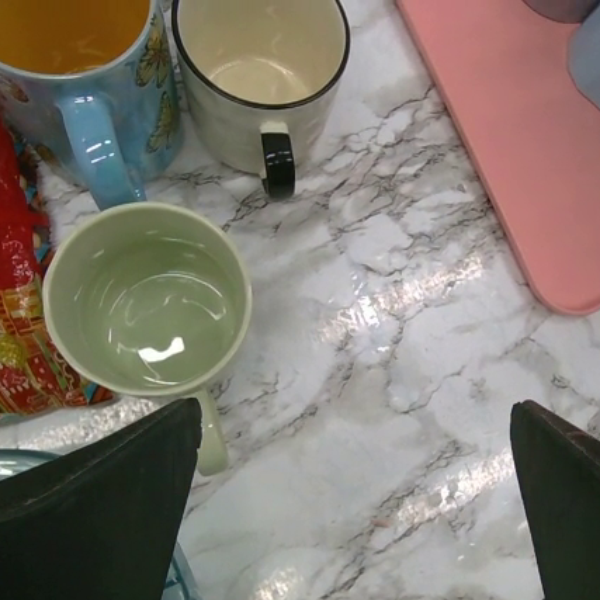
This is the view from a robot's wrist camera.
What's the minimum gripper opening that fits around the handle at column 113, row 186? For the handle at column 113, row 186, the width is 1.8cm.
how far the blue cup at column 103, row 125 from the pale green mug at column 146, row 291 The blue cup at column 103, row 125 and the pale green mug at column 146, row 291 sit about 10.9cm from each other.
distance from camera to the blue cup at column 103, row 125? Measured from the camera, the blue cup at column 103, row 125 is 23.3cm away.
Depth check: which is nearer the camera, the pale green mug or the handle at column 113, row 186? From the camera's viewpoint, the closer of the pale green mug and the handle at column 113, row 186 is the handle.
